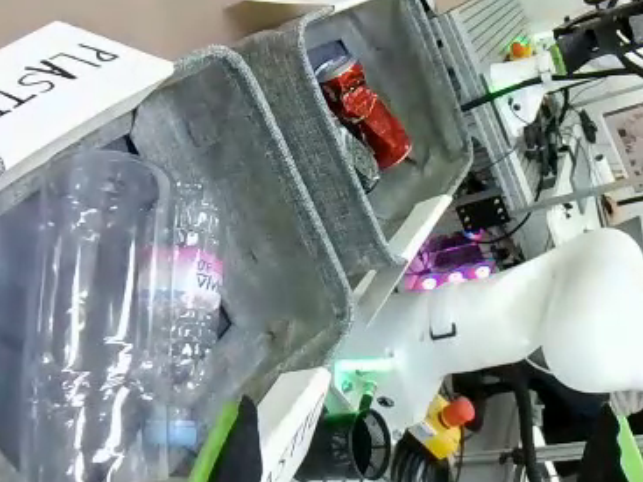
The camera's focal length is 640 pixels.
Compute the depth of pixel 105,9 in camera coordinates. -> 43.2 centimetres
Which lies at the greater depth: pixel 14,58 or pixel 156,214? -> pixel 156,214
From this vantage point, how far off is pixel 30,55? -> 32.4 centimetres
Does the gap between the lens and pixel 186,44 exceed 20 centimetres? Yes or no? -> yes
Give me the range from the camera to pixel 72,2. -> 41.1 centimetres
